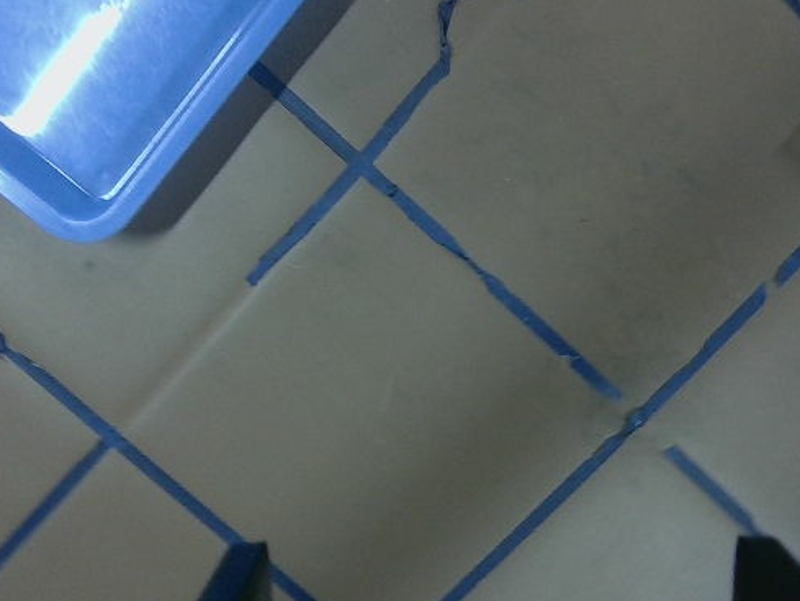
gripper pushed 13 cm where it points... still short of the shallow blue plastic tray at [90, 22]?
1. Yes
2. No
1
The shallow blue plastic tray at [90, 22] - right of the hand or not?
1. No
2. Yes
1
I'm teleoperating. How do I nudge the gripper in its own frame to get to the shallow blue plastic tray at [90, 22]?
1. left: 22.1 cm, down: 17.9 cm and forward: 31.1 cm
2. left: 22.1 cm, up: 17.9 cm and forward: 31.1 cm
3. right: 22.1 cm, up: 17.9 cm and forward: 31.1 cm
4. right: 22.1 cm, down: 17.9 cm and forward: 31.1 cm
2
